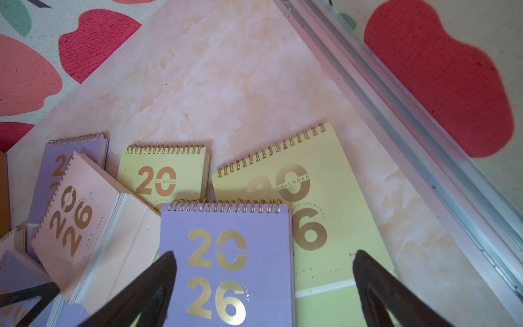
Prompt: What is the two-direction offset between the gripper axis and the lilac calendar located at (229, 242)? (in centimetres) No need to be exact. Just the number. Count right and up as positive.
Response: (-4, -7)

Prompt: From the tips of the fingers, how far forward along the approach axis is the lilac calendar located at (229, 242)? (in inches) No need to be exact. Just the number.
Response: 3

